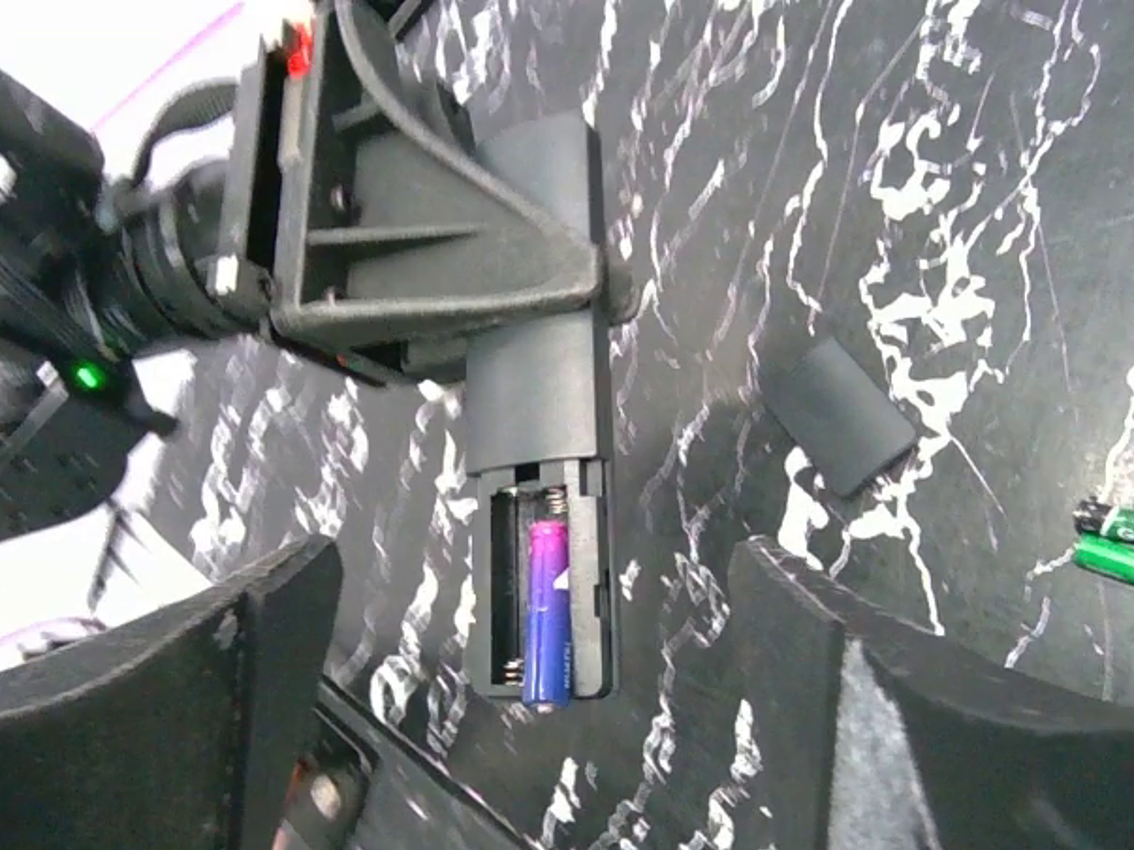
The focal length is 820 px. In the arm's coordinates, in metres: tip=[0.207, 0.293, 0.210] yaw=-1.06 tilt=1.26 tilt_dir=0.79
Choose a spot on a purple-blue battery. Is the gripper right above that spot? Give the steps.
Purple-blue battery: pixel (546, 649)
Where the gripper would land: (900, 620)
Offset right in the picture ≈ -0.021 m
Offset up in the picture ≈ -0.015 m
Picture right, in the arm's axes = (cos(yaw), sin(yaw)) = (cos(-1.06), sin(-1.06)) = (0.489, -0.872)
Picture up, in the arm's axes = (-sin(yaw), cos(yaw)) = (0.872, 0.489)
Move = offset right · picture right + offset up · picture up = -0.021 · (0.489, -0.872) + (-0.015) · (0.872, 0.489) = (-0.023, 0.011) m
Target = tip + move = (0.207, 0.293) + (-0.023, 0.011) = (0.184, 0.304) m
Length of the move = √((-0.023)² + 0.011²) = 0.025 m
Lined up (within 0.02 m)? 0.025 ≥ 0.02, so no
